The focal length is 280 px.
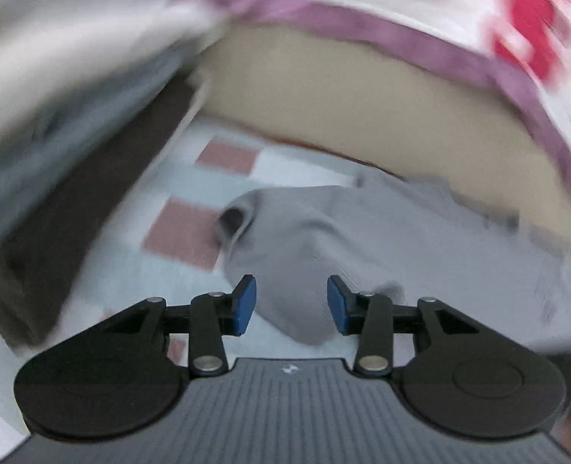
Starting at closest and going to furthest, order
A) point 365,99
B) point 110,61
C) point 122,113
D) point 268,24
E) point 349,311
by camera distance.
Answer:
point 349,311 < point 110,61 < point 122,113 < point 268,24 < point 365,99

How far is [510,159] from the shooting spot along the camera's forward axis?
1.124 feet

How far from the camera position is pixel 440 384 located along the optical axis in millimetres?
51

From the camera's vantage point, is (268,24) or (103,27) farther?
(268,24)

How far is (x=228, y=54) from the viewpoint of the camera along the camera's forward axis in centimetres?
30.1

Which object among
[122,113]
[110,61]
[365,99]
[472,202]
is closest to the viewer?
[110,61]

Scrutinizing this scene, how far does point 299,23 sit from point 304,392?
341mm

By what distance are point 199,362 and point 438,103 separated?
1.283 feet

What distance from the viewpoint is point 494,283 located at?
0.934ft

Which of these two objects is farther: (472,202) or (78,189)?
(472,202)

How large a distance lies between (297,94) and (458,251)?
289 millimetres

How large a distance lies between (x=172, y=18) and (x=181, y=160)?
163 millimetres

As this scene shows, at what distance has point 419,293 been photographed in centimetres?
25.0

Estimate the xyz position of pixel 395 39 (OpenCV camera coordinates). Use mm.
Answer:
(128, -223, 256)

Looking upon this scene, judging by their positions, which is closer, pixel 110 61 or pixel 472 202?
pixel 110 61

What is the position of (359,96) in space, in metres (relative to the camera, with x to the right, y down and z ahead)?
(0.095, -0.173, 0.325)

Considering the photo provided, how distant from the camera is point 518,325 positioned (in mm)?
243

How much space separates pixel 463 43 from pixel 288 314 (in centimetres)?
35.5

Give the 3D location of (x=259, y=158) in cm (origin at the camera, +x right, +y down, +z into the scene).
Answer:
(-3.3, -9.2, 34.4)

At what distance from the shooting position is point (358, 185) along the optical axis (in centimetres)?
35.2

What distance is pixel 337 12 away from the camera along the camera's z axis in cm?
24.2

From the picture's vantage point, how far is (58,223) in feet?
0.38

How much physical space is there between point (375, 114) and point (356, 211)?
5.60 inches
